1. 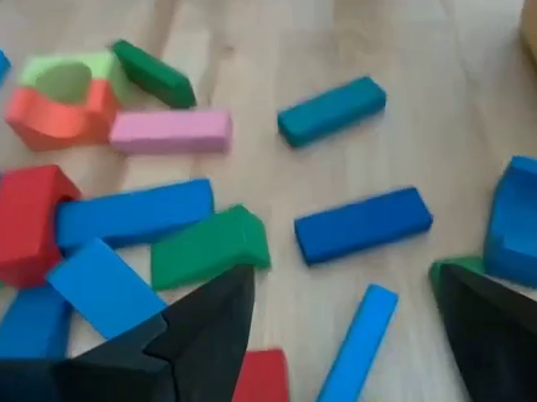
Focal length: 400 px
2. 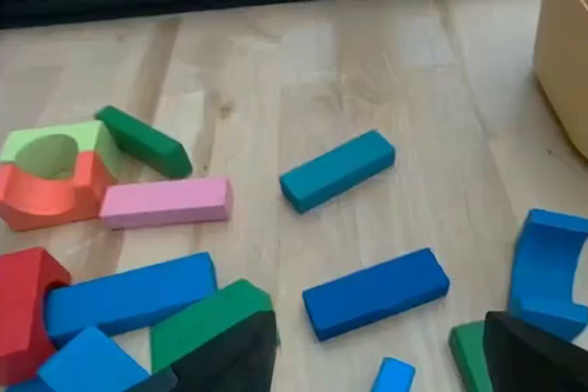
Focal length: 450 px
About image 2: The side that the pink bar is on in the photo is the left.
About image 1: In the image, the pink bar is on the left.
